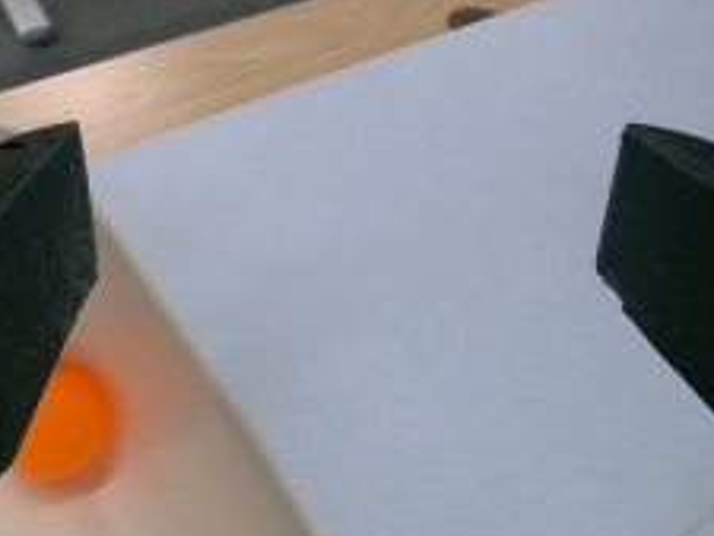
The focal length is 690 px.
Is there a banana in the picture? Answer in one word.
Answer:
No
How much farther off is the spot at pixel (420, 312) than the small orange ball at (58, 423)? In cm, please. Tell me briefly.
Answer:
Approximately 8.2 centimeters.
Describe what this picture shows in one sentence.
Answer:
Two dark gripper fingers frame a view of a pale, plain surface on a wooden table, with a blurry round orange object at the lower left inside or on something cream-coloured.
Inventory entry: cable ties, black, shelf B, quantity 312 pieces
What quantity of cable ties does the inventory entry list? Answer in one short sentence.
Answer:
The entry lists 312 pieces.
